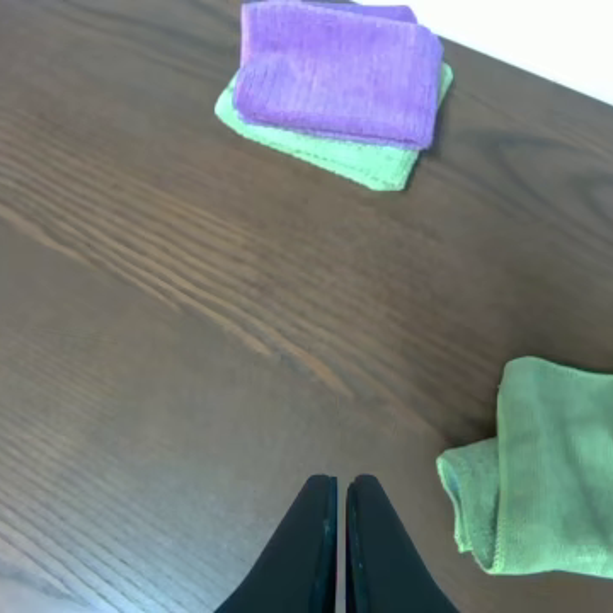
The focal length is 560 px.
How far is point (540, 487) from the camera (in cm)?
32.6
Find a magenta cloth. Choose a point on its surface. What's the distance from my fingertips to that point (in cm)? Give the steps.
Where the fingertips would meet: at (334, 503), depth ≈ 9.5 cm
Magenta cloth: at (341, 67), depth ≈ 42.1 cm
Forward = object depth - fingertip depth = 42.1 - 9.5 = 32.6 cm
Right of the fingertips ≈ 0.2 cm
Down from the fingertips ≈ -21.7 cm
Straight-line distance = √(forward² + right² + down²) = √(32.6² + 0.2² + (-21.7)²) = 39.2 cm
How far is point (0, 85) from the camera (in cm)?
46.9
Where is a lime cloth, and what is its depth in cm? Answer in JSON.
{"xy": [375, 164], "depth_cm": 43.7}
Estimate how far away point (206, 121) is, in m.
0.466
